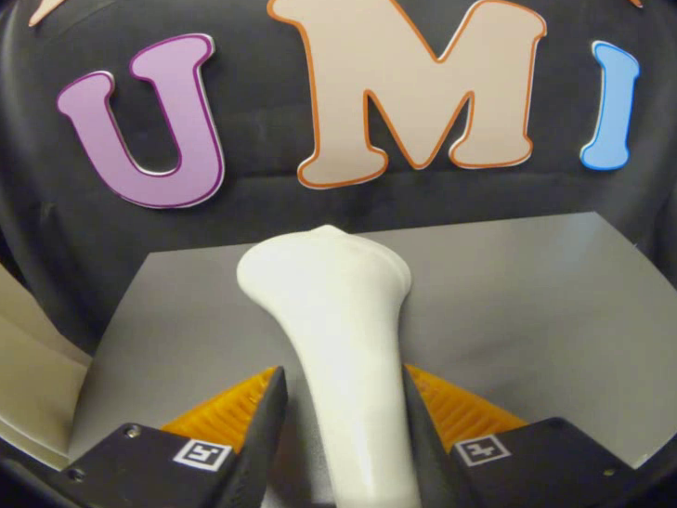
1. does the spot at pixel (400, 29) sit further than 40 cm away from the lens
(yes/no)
No
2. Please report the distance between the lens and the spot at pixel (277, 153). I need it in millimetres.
~332 mm
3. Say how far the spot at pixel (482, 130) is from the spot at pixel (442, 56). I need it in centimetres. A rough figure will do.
~12 cm
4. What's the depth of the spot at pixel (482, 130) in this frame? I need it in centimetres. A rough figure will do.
~31 cm
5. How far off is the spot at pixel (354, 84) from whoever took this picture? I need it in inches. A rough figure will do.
~11 in
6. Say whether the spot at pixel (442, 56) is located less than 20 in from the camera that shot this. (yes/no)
Yes
